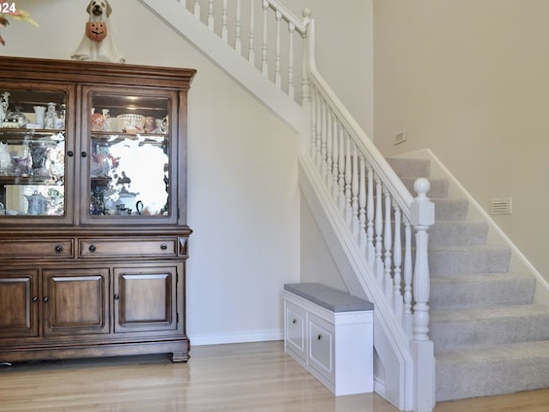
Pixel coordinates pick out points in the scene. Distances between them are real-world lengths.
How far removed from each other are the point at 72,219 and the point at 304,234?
1.72m

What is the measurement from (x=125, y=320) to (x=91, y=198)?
2.73 ft

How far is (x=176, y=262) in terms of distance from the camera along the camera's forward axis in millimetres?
3252

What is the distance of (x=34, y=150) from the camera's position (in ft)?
10.7

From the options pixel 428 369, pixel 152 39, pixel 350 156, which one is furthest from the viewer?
pixel 152 39

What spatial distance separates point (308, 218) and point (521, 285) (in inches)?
61.1

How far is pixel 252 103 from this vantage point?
391cm

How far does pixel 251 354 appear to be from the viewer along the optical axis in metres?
3.45

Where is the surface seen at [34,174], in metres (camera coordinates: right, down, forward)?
(-1.59, -0.21, 3.23)

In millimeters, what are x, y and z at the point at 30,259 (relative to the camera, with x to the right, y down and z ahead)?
(-1526, 338, 3054)

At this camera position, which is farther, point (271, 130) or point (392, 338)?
point (271, 130)

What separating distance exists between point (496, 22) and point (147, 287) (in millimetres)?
3116

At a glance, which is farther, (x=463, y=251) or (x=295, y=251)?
(x=295, y=251)

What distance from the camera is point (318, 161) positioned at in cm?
367

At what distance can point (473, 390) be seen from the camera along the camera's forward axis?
2.52 meters

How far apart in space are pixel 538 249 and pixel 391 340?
1353mm

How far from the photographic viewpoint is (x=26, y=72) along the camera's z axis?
123 inches

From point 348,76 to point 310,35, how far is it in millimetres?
1195

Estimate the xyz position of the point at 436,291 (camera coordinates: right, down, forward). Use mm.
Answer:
(992, 520, 2940)

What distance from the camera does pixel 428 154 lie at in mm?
4227

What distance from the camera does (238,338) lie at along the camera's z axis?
3.81 metres

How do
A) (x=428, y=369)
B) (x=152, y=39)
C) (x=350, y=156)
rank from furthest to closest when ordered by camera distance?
1. (x=152, y=39)
2. (x=350, y=156)
3. (x=428, y=369)
